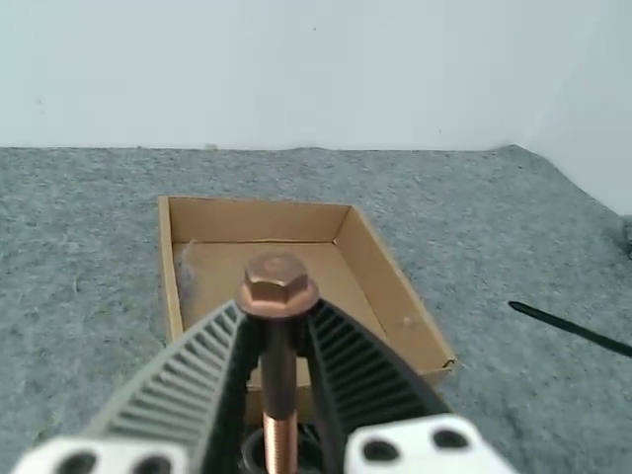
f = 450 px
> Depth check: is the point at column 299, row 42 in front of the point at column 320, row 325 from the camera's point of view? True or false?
false
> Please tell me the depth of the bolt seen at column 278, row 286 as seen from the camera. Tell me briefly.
4.4 inches, roughly.
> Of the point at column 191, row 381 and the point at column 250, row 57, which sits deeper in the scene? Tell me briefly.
I'd go with the point at column 250, row 57.
